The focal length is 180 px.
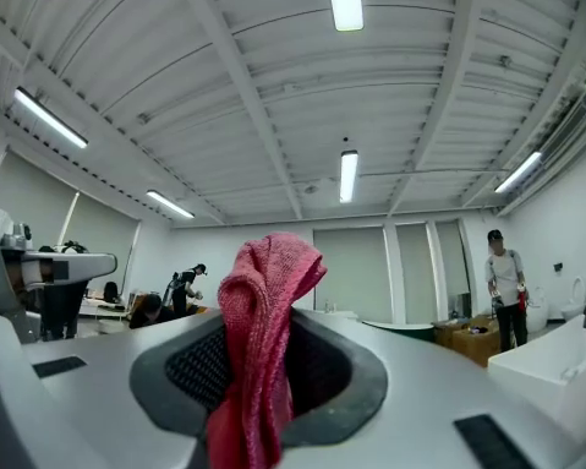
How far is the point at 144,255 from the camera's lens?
383.4 centimetres

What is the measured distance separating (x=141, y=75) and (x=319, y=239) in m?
4.010

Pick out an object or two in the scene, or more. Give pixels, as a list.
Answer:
- red cloth [257,381]

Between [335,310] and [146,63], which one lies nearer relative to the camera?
[146,63]

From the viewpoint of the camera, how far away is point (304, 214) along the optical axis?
4014 mm

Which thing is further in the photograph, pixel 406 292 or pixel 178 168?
pixel 406 292

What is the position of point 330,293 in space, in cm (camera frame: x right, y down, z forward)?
(78.0, 118.7, 372.8)

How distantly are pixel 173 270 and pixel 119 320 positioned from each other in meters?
2.041

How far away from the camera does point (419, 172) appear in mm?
2319

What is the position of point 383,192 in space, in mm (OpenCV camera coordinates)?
(1722, -751, 3344)

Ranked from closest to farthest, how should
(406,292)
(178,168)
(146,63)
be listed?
(146,63) → (178,168) → (406,292)

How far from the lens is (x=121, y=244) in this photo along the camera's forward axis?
333.7 cm

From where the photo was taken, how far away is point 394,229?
376.5 cm

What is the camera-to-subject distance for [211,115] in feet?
5.378

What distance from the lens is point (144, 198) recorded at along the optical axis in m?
3.399

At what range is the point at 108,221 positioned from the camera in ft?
9.764

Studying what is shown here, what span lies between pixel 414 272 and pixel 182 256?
5.459m

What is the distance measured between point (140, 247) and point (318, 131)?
4765mm
